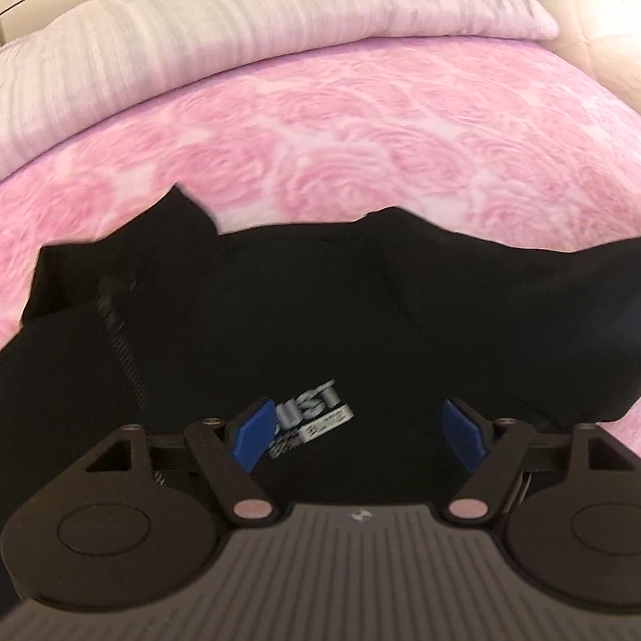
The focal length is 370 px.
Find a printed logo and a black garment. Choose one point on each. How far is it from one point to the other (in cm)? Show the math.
Printed logo: pixel (306, 417), depth ≈ 23.1 cm
Black garment: pixel (166, 323), depth ≈ 24.8 cm
Offset across the image ≈ 12.5 cm
Depth offset = 24.8 − 23.1 = 1.7 cm
Total distance = √(offset across the image² + depth offset²) = √(12.5² + 1.7²) = 12.6 cm
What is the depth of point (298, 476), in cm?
21.1
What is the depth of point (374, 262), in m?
0.29
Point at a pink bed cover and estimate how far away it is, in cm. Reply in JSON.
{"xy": [490, 139], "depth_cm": 42.7}
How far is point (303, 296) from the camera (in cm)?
27.8
